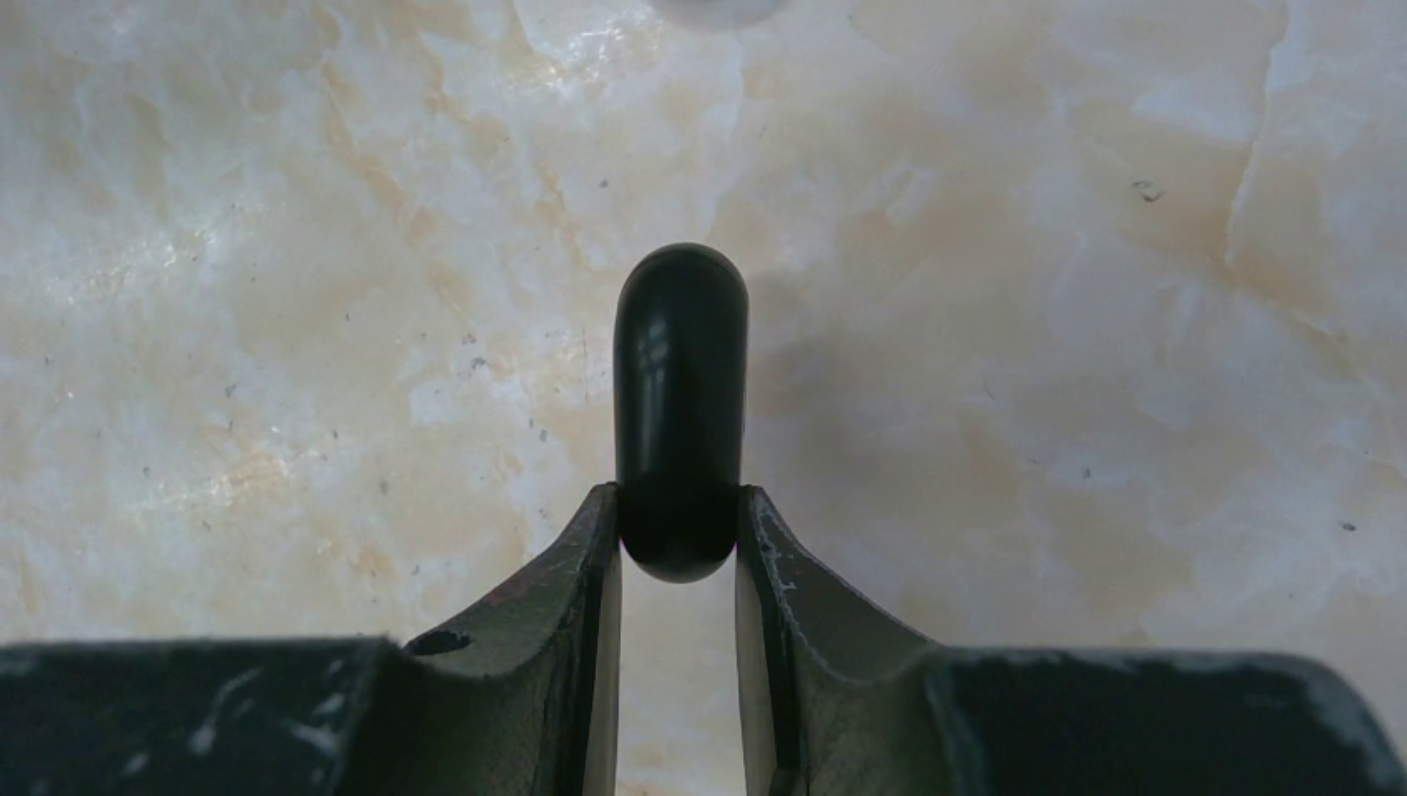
For the black earbud, the width is 23 mm.
The physical length of the black earbud comes to roughly 61 mm.
Measured from the camera, the black earbud is 121 mm away.
